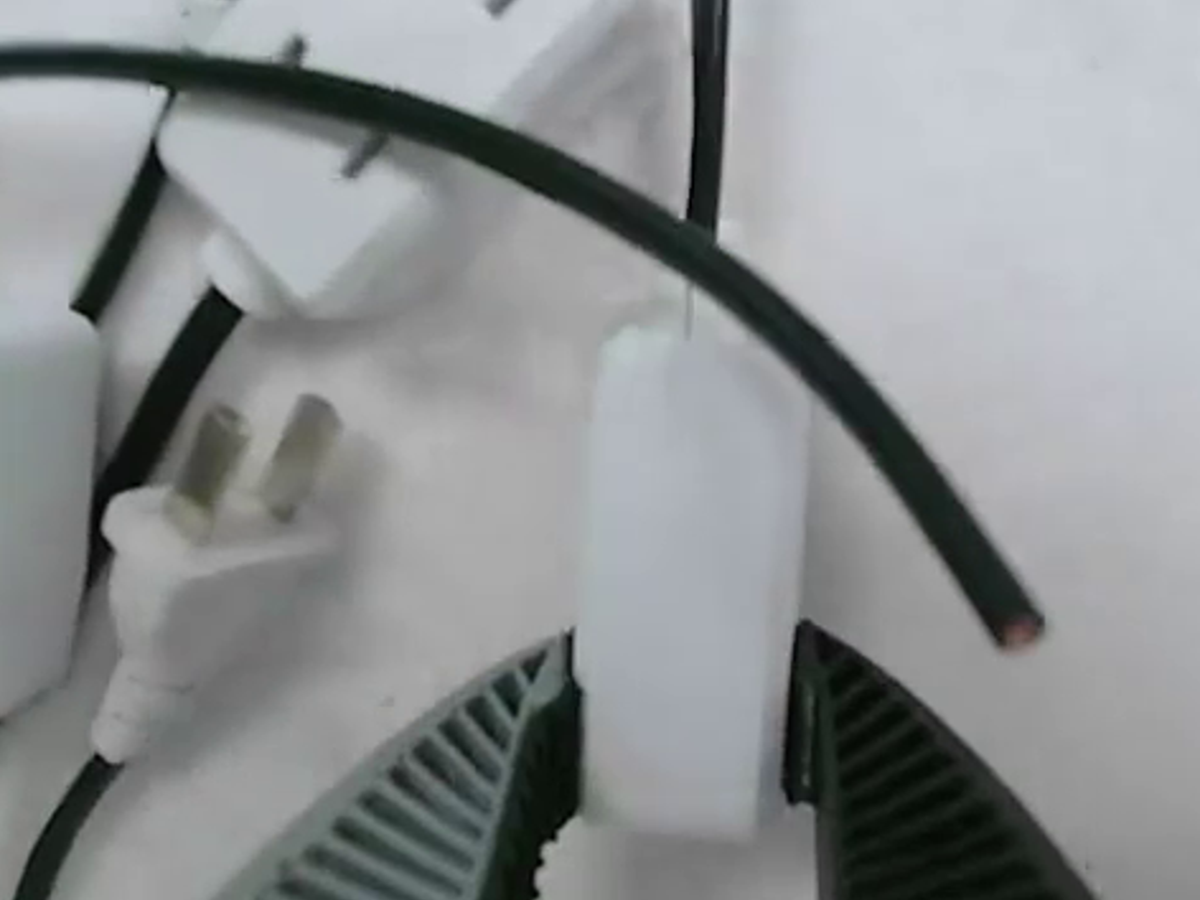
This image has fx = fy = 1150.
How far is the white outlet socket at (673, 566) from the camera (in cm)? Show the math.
Actual size ≈ 2.3 cm
Edge pixels: (580, 557), (803, 579)
Size in pixels = √((803 - 580)² + (579 - 557)²) = 224 px
Depth = focal length · actual size / size in pixels = 1150 · 2.3 / 224 = 11.8 cm
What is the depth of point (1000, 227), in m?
0.120
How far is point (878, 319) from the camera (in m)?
0.123
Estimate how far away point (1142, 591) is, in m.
0.127
